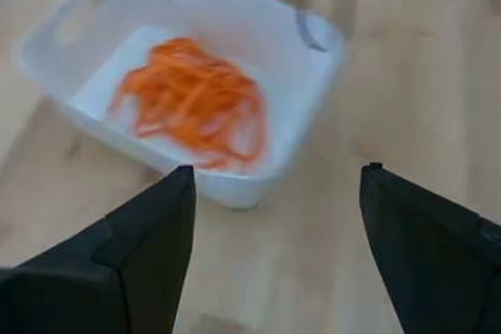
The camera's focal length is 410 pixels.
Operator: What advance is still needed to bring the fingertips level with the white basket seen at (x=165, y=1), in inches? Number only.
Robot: 10.7
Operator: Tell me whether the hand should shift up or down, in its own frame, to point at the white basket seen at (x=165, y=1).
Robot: up
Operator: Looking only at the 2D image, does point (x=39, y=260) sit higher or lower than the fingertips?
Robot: lower
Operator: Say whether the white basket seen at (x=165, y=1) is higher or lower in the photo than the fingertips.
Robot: higher
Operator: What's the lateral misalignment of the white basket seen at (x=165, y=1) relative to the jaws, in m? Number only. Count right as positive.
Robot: -0.078
